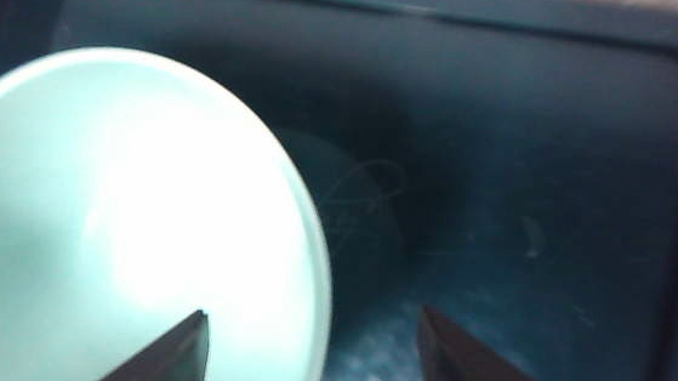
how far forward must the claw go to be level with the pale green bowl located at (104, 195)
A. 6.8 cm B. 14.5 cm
A.

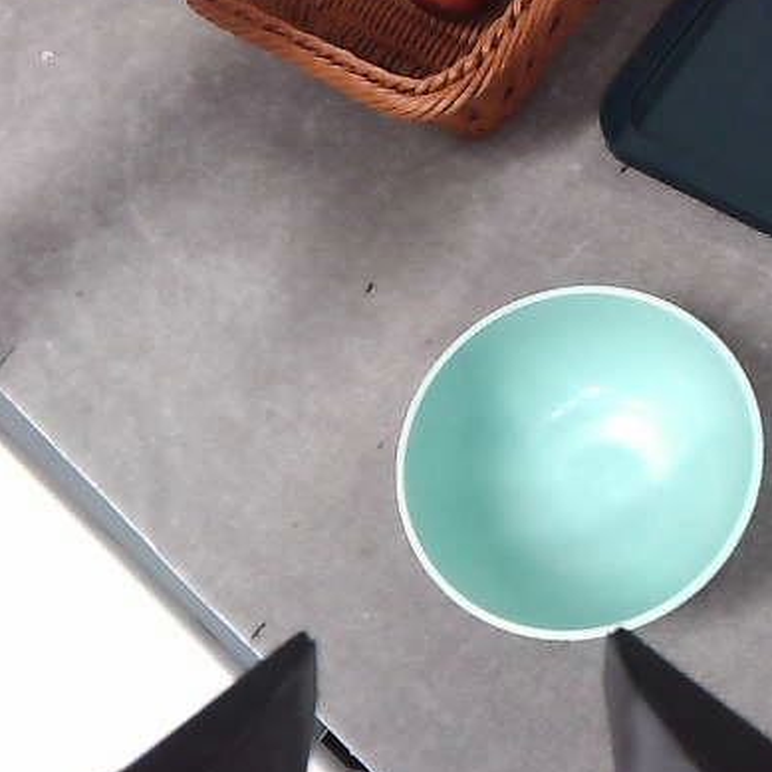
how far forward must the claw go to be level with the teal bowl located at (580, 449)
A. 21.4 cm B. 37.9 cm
A.

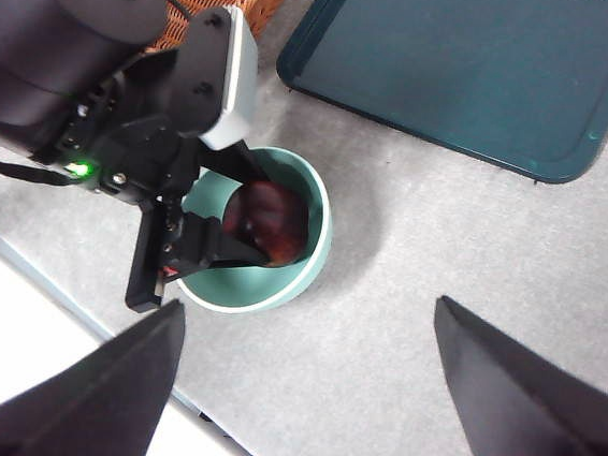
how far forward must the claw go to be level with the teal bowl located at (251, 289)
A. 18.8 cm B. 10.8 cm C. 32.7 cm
A.

